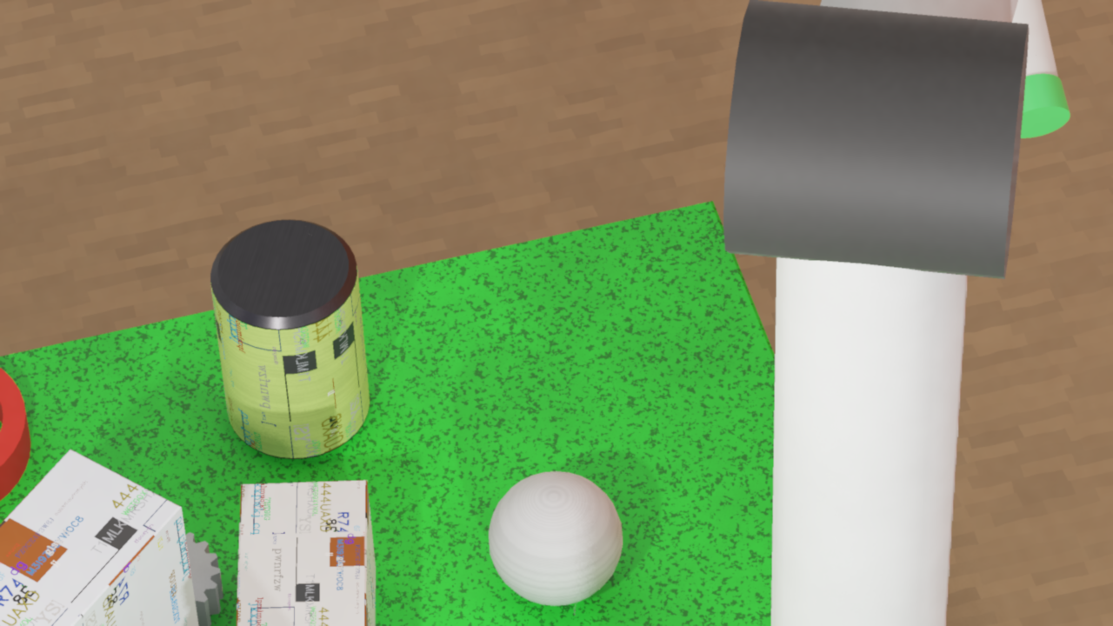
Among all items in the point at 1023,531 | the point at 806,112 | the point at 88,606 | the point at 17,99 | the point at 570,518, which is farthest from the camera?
the point at 17,99

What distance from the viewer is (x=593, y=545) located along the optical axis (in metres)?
2.185

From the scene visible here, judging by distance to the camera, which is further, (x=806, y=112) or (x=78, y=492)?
(x=78, y=492)

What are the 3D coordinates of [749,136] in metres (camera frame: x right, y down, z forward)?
(0.067, -0.061, 1.537)

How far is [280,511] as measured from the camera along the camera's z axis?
218.0 cm

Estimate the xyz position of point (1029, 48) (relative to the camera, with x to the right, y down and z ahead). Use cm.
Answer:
(21.5, -12.0, 202.1)

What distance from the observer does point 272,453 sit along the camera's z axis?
228.9 cm

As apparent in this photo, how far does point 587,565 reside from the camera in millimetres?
2186

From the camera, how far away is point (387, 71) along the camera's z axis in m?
3.377

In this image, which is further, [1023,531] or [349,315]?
[1023,531]

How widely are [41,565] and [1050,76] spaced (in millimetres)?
511

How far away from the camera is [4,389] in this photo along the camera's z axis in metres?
2.300

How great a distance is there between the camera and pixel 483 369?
7.648 feet

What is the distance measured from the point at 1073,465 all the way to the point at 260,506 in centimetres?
105.1

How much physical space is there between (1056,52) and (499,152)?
0.432 metres

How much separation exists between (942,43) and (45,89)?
1906 mm

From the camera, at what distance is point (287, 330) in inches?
87.17
